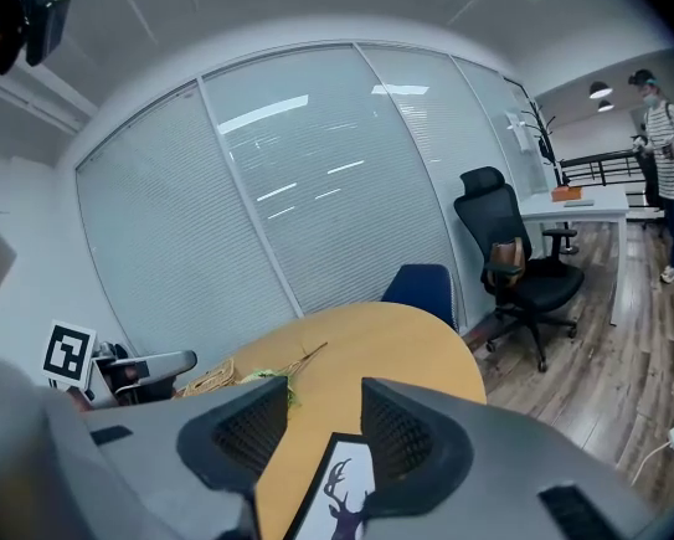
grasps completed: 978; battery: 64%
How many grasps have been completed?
978 grasps have been completed.
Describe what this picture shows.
A gripper is held over a round wooden table in an office with glass partitions covered by blinds, with chairs, a white desk and a person in the background.
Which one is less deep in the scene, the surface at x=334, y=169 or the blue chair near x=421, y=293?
The blue chair near x=421, y=293
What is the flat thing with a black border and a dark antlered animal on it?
A picture of a deer
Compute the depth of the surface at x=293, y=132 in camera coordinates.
0.871 meters
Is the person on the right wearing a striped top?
Yes, it is striped.
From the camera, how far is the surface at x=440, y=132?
1.089 meters
